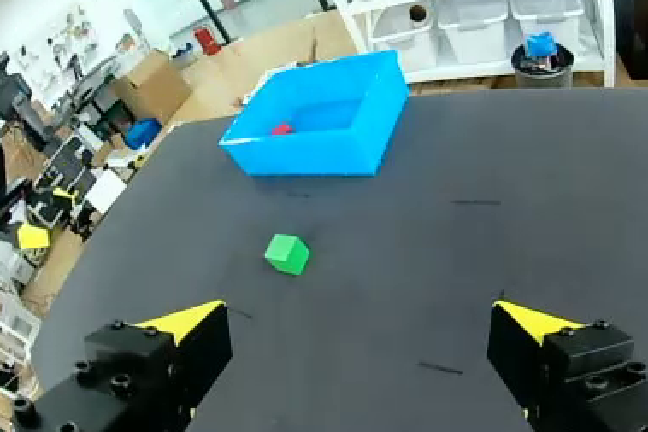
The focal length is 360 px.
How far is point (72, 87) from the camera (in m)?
2.926
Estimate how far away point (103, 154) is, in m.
3.069
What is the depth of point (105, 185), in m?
2.152
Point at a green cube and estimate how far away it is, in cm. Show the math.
Position in the image: (288, 253)
Opposite edges: (266, 247), (309, 261)
Span in pixels = sqrt((309 - 266)^2 + (261 - 247)^2) = 45 px
Real span ≈ 4.6 cm
Depth = focal length * real span / span in pixels = 360 * 4.6 / 45 = 36.8 cm
